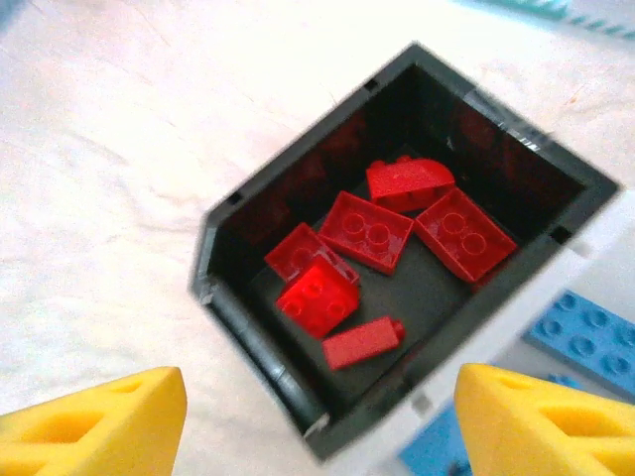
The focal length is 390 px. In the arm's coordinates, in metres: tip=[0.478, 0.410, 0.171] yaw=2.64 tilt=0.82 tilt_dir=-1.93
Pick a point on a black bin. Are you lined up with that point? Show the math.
Black bin: at (249, 332)
Where the gripper would land if it went straight down: (355, 383)
Error right in the picture ≈ -0.052 m
Error up in the picture ≈ 0.025 m
Picture right, in the arm's axes = (cos(yaw), sin(yaw)) = (cos(2.64), sin(2.64)) = (-0.877, 0.481)
Picture up, in the arm's axes = (-sin(yaw), cos(yaw)) = (-0.481, -0.877)
Move = error right × picture right + error up × picture up = -0.052 × (-0.877, 0.481) + 0.025 × (-0.481, -0.877) = (0.034, -0.047) m
Target = tip + move = (0.478, 0.410) + (0.034, -0.047) = (0.512, 0.363) m
Length of the move = √(0.034² + (-0.047)²) = 0.058 m
Lined up (within 0.02 m)? 0.058 ≥ 0.02, so no
